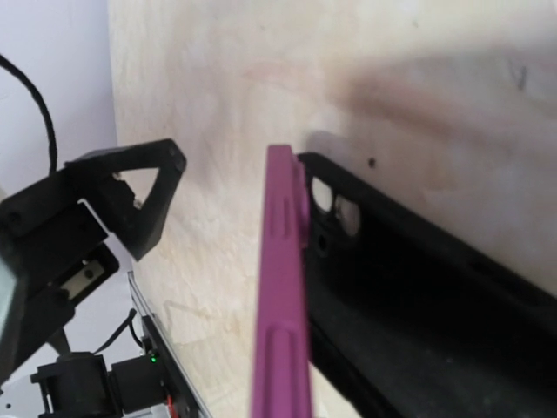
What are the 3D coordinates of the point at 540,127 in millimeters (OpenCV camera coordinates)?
(58, -18, 87)

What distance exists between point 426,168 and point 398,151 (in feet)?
0.039

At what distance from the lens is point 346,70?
14.3 centimetres

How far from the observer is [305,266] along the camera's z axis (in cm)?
18.0

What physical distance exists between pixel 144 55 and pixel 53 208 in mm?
209

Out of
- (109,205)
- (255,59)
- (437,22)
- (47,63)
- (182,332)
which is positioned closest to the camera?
(437,22)

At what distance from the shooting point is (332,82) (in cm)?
15.1

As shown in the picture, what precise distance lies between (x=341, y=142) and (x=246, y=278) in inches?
4.78

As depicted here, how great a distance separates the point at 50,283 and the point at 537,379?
8.36 inches

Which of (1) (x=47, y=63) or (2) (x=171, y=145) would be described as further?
(1) (x=47, y=63)

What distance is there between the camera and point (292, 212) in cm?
9.2

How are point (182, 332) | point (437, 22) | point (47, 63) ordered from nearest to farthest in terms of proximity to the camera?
1. point (437, 22)
2. point (182, 332)
3. point (47, 63)

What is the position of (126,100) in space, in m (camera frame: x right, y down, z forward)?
(-0.169, -0.124, 0.486)

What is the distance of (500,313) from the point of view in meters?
0.098

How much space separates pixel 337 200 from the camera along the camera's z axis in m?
0.158

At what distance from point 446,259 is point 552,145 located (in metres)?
0.040

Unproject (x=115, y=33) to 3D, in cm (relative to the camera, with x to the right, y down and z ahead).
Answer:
(-19.2, -21.3, 49.9)

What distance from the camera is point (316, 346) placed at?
0.175 meters

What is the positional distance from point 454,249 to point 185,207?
0.252 metres

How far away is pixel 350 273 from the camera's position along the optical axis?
0.502 ft

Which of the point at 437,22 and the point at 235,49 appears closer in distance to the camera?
the point at 437,22

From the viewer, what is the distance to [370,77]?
13.4 centimetres

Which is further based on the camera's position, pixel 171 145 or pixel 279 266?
pixel 171 145
